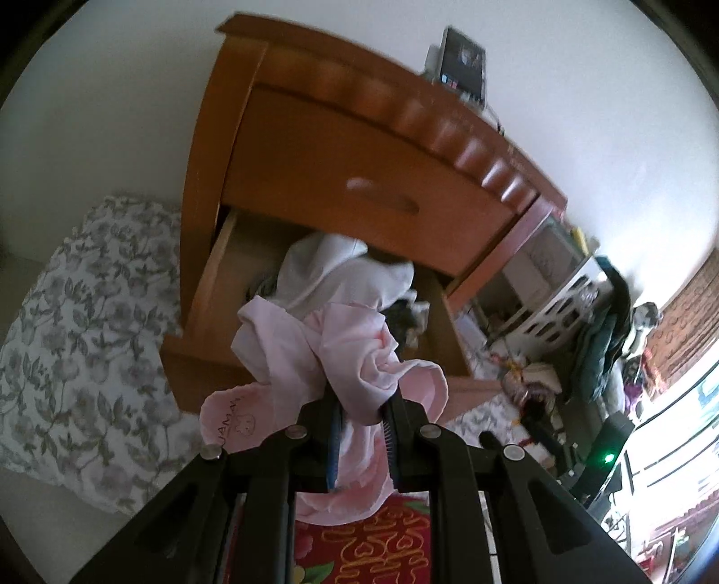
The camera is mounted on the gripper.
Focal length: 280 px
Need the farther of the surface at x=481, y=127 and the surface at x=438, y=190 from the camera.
surface at x=438, y=190

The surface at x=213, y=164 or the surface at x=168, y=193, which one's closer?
surface at x=213, y=164

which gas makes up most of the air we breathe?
nitrogen

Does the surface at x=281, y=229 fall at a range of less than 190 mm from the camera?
Nope.

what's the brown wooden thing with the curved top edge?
a wooden cabinet with drawers

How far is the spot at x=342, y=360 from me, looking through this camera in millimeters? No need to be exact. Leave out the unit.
104

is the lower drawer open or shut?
open

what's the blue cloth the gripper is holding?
the cloth it's holding is pink, not blue

